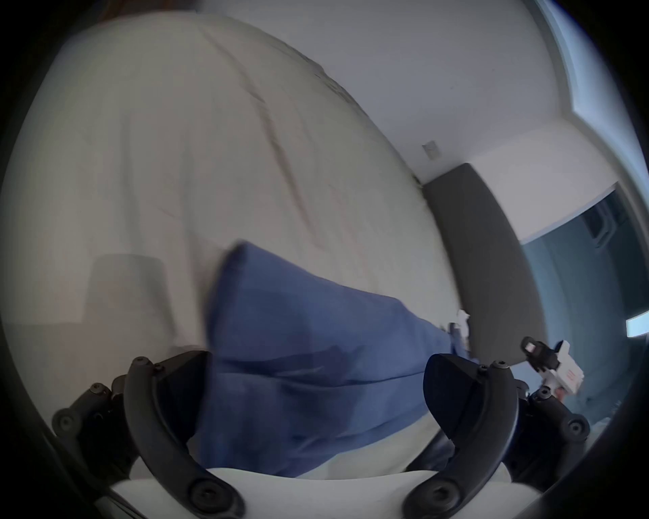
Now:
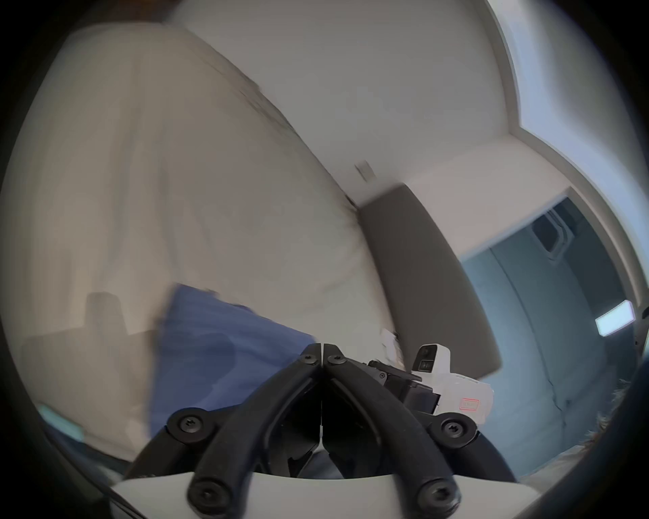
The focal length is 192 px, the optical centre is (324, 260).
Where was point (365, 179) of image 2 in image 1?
[431, 157]
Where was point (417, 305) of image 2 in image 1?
[485, 288]
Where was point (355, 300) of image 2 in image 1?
[444, 285]
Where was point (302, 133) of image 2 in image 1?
[366, 110]
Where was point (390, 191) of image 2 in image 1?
[454, 169]
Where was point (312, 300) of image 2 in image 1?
[430, 292]
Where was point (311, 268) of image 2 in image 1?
[423, 260]
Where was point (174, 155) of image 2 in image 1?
[312, 147]
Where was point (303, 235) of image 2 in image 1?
[411, 226]
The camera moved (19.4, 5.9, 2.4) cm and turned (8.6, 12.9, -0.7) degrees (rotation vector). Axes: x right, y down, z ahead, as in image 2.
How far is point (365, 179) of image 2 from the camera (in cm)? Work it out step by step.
In image 1: (431, 157)
Lens distortion: too large to triangulate
Depth by eye ≈ 146.9 cm
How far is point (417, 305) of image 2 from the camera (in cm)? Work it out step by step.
In image 1: (485, 288)
Lens distortion: too large to triangulate
Depth by eye ≈ 98.0 cm
